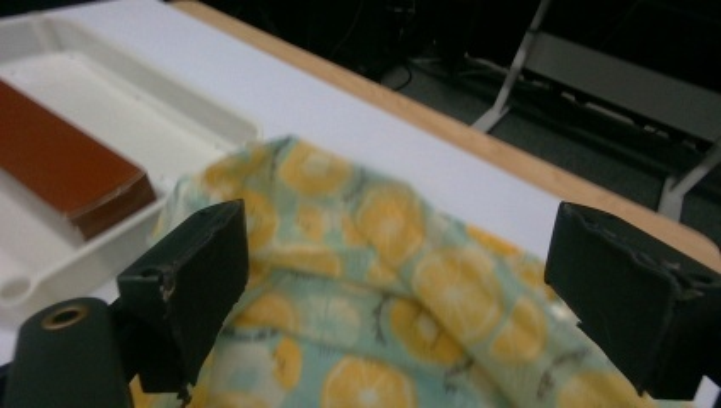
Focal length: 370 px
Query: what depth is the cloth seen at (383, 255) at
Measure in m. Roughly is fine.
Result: 0.23 m
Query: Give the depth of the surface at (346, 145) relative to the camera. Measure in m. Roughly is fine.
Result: 0.36 m
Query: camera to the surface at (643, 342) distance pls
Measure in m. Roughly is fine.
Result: 0.07 m
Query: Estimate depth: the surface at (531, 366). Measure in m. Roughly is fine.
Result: 0.16 m
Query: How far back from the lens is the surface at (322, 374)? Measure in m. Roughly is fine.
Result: 0.21 m
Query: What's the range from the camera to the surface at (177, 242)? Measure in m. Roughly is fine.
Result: 0.07 m
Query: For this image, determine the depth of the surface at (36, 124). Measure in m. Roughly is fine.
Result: 0.24 m
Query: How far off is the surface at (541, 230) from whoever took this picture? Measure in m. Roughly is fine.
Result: 0.32 m
